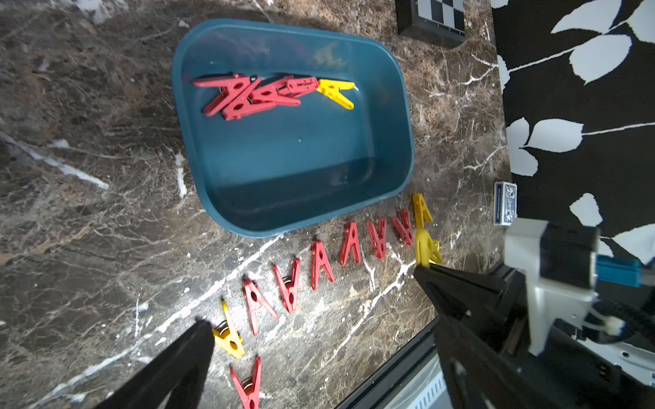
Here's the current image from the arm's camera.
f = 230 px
Would the red clothespin located at (256, 300) remain out of reach after the fingertips travel 200 mm straight toward it? Reply YES or NO.
NO
If we want the gripper closer to the yellow clothespin located at (331, 87), do we nudge it right or left?
right
Please determine whether the red peg located at (319, 257) exceeds 100 mm in straight-line distance from the gripper's fingertips. Reply YES or NO.
YES
vertically in the picture, does the yellow clothespin located at (331, 87) go down or up to reach the red peg located at (319, 257)?
down
